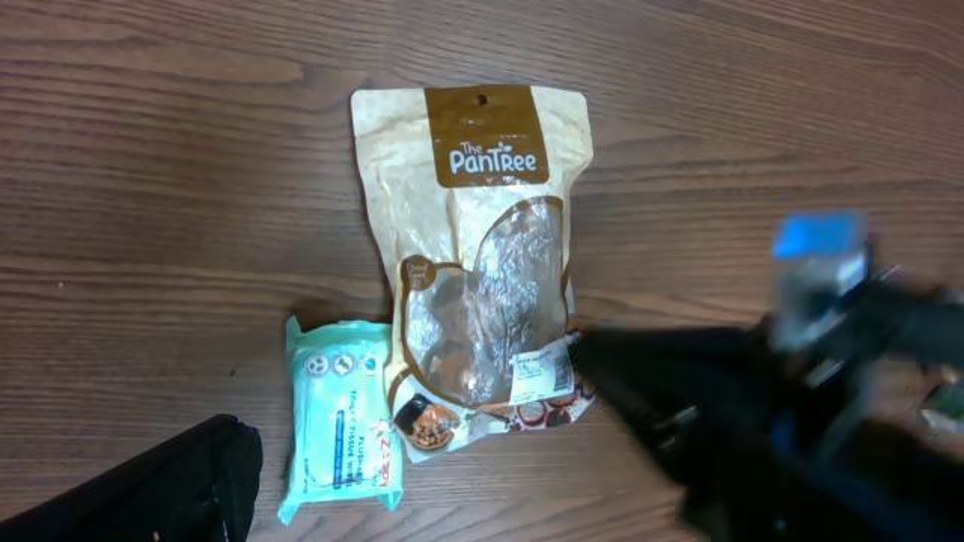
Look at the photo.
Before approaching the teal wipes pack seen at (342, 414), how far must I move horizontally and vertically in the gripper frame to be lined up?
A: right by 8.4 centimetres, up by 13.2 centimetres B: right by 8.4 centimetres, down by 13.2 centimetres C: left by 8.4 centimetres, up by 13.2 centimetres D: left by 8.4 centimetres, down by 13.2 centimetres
D: left by 8.4 centimetres, down by 13.2 centimetres
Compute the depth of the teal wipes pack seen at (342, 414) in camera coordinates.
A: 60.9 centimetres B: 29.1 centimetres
B: 29.1 centimetres
